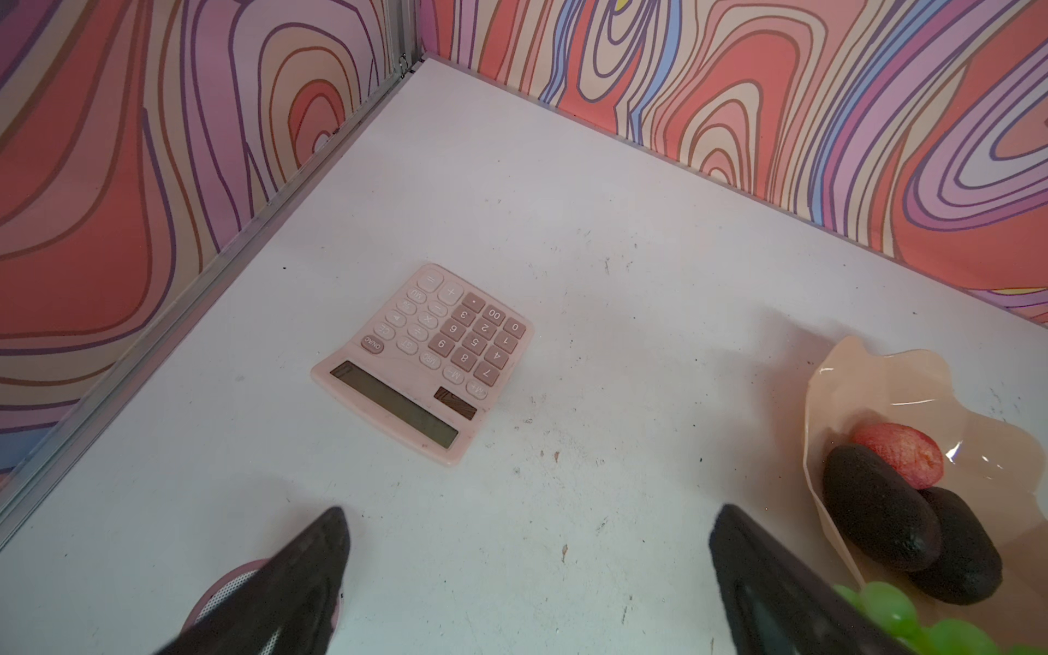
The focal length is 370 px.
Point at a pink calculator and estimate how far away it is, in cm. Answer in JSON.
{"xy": [420, 371], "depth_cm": 28.3}
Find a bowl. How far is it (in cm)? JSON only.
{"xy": [864, 387], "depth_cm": 36.3}
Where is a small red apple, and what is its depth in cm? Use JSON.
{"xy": [904, 446], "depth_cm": 32.0}
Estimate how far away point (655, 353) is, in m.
0.369
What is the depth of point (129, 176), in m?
0.271
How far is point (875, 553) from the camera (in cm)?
28.1
